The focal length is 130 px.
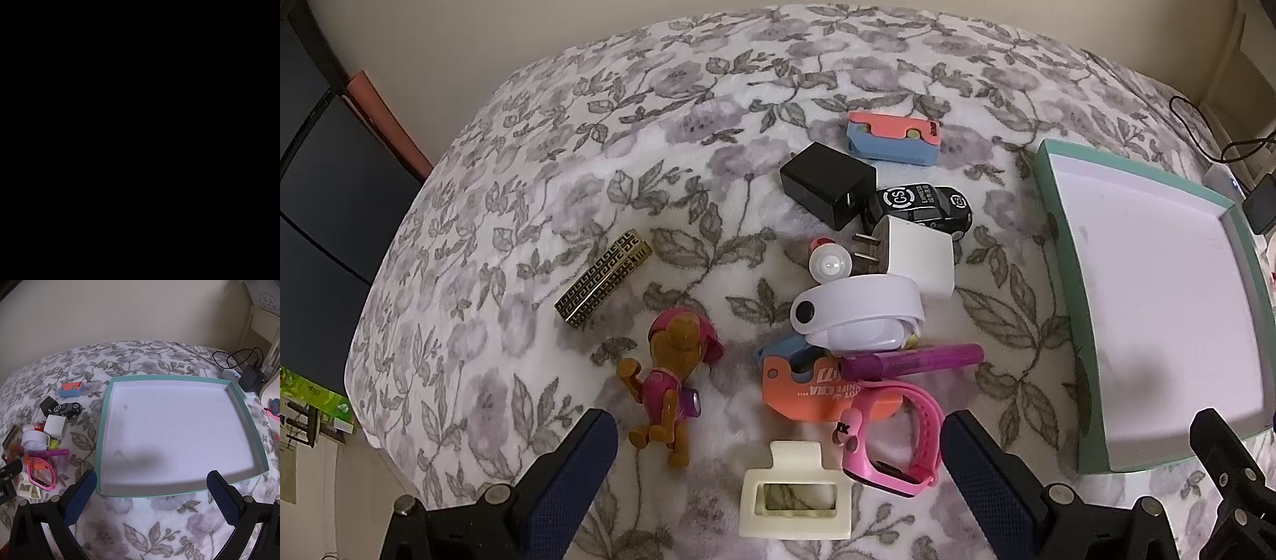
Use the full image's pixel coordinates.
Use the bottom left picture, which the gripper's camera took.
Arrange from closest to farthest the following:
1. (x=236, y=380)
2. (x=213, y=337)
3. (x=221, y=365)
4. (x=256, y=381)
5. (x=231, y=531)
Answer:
(x=231, y=531) → (x=256, y=381) → (x=236, y=380) → (x=221, y=365) → (x=213, y=337)

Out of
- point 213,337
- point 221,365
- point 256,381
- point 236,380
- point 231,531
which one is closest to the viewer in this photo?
point 231,531

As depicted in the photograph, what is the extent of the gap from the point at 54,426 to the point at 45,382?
257mm

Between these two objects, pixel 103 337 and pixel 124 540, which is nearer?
pixel 124 540

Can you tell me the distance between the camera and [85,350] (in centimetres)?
45.7

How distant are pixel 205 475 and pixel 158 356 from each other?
1.179 feet

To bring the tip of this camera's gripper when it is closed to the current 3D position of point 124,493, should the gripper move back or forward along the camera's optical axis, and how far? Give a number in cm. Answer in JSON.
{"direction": "forward", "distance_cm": 4.9}

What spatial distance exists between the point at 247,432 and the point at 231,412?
62 millimetres

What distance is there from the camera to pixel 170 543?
124mm

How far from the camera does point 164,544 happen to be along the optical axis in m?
0.124

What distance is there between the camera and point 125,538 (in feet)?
0.439

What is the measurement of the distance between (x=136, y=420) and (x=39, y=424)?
20.6 cm

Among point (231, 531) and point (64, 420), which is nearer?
point (231, 531)

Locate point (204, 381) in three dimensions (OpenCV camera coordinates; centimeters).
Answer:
(14.9, -9.5, 28.0)

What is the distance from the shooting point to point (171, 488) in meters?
0.173

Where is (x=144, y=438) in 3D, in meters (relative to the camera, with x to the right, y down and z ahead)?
(0.007, 0.031, 0.224)

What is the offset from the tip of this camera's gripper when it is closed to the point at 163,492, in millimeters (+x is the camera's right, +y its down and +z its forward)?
(22, 58, 47)

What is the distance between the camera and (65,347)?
1.633ft

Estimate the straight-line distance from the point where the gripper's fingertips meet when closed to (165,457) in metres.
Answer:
0.083

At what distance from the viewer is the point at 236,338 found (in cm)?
40.5

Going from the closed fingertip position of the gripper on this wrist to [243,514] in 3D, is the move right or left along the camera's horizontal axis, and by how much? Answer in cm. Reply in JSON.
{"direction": "right", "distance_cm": 4.7}

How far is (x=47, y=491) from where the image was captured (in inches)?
6.73

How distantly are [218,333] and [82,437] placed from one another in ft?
2.088

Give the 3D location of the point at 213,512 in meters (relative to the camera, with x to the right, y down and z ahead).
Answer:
(0.111, 0.141, 0.143)

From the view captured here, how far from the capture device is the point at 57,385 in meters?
0.338

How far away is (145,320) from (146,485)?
0.552m

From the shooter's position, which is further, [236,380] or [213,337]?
[213,337]
